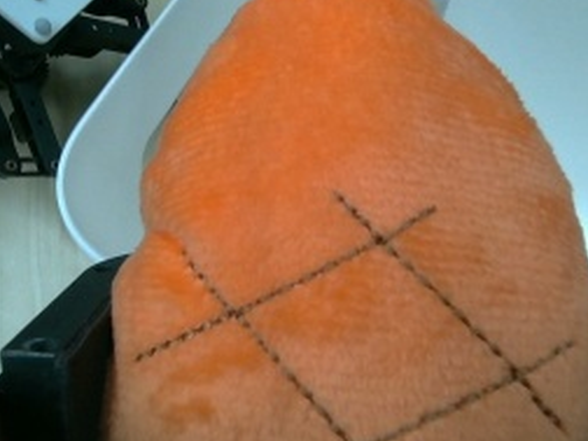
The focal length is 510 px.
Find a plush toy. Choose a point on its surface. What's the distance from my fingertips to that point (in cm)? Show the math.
Where the fingertips would meet: at (324, 274), depth ≈ 11.2 cm
Plush toy: at (355, 379), depth ≈ 5.5 cm
Forward = object depth - fingertip depth = 5.5 - 11.2 = -5.7 cm
Right of the fingertips ≈ -0.1 cm
Down from the fingertips ≈ 0.8 cm
Total distance = √(forward² + right² + down²) = √((-5.7)² + (-0.1)² + 0.8²) = 5.8 cm
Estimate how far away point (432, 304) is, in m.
0.056
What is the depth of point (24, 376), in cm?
6.3
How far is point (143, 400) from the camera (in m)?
0.062
